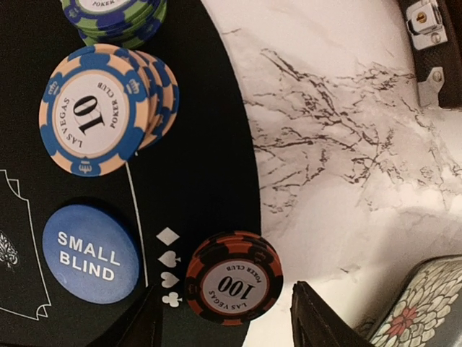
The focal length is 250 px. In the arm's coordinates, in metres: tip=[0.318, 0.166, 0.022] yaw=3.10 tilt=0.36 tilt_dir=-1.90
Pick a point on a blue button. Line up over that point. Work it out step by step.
Blue button: pixel (90, 252)
Going straight down, the gripper lands at: (227, 298)
Offset right in the image: about -0.059 m
Offset up in the image: about 0.018 m
Image right, in the arm's axes = (cos(yaw), sin(yaw)) = (cos(3.10), sin(3.10)) = (-0.999, 0.042)
Image up, in the arm's axes = (-sin(yaw), cos(yaw)) = (-0.042, -0.999)
Move = offset right * image right + offset up * image up = -0.059 * (-0.999, 0.042) + 0.018 * (-0.042, -0.999) = (0.058, -0.020) m
Goal = tip + move = (0.318, 0.166) + (0.058, -0.020) = (0.376, 0.146) m
Length of the move = sqrt(0.058^2 + (-0.020)^2) = 0.061 m
Lined up to begin with (within 0.02 m)? 0.061 >= 0.02, so no
